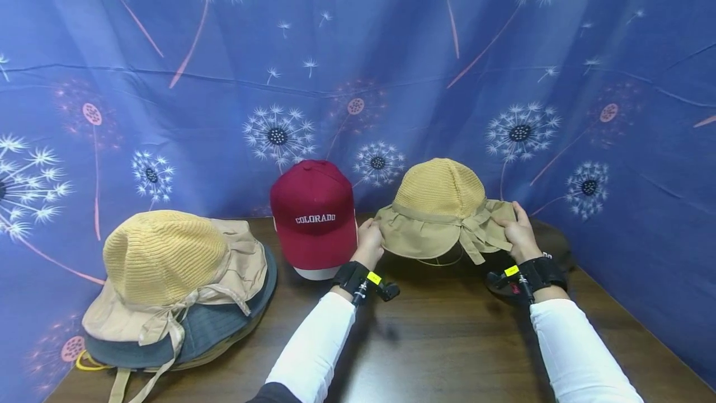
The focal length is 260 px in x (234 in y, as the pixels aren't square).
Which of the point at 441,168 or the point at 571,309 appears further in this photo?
the point at 441,168

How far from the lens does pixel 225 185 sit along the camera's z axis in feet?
2.446

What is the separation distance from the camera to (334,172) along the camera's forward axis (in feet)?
1.776

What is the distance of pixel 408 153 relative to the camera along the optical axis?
71.0cm

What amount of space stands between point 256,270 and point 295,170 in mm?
252

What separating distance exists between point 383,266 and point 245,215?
0.460 metres

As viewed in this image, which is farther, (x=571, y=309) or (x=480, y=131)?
(x=480, y=131)

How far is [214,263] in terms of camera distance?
1.563 feet

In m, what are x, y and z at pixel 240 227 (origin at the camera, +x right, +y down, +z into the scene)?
(-0.270, 0.067, 0.629)

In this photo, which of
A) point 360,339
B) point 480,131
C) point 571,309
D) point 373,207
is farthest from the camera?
point 373,207

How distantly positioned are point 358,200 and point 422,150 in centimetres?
25.2

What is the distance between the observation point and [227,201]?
77.5 cm

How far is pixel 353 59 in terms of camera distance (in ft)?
1.818

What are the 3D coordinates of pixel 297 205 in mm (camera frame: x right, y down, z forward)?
(-104, 9, 495)

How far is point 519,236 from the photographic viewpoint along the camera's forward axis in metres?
0.500

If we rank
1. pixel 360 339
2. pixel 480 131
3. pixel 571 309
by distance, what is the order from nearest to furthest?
1. pixel 571 309
2. pixel 360 339
3. pixel 480 131

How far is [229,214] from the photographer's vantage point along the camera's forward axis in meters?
0.794

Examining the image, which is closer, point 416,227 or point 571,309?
point 571,309

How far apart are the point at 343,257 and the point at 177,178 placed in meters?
0.542

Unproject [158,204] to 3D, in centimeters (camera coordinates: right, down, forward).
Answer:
(-47.7, 0.8, 64.3)

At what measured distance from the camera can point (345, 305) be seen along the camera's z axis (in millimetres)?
390

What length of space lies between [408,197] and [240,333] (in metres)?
0.425

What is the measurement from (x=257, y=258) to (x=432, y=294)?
1.288 ft
